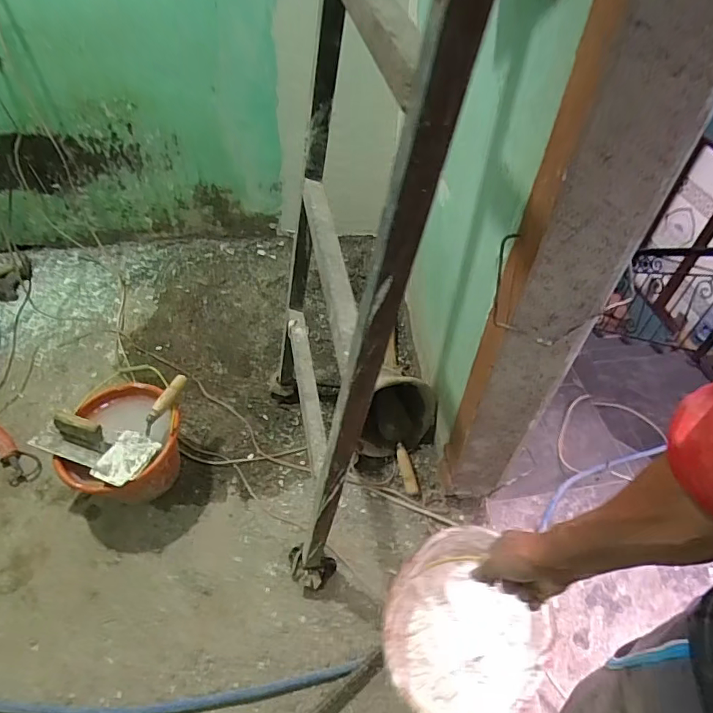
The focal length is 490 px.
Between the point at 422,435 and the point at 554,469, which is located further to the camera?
the point at 554,469

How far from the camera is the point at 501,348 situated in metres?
0.802

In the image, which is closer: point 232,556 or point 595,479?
point 232,556

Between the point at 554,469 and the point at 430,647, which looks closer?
the point at 430,647

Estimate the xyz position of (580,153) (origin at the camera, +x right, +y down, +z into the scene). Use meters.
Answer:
(0.256, -0.232, 0.557)

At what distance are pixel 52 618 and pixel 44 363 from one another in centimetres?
79.4

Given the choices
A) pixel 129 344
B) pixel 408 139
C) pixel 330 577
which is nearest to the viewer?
pixel 408 139

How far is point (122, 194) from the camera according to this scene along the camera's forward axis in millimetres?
1783

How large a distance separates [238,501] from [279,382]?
348 mm

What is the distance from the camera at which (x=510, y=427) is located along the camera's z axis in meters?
1.007

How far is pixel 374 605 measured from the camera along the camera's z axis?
110.0 centimetres

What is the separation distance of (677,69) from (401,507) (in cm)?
103.0

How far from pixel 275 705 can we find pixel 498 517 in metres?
0.893

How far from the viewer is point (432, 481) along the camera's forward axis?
125.7 cm

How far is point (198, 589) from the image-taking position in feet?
3.615

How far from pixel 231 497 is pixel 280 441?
0.195 m

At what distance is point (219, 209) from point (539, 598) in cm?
169.8

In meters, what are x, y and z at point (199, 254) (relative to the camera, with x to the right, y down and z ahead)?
(-0.614, -0.401, 1.910)

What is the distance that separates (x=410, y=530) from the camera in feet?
3.968

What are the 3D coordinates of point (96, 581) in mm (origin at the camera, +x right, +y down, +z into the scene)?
(-594, 514, 1116)

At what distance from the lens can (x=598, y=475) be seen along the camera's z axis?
5.530ft

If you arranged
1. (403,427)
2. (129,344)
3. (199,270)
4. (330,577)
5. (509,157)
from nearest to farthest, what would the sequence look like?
(509,157), (330,577), (403,427), (129,344), (199,270)

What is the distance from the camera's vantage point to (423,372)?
1496 mm
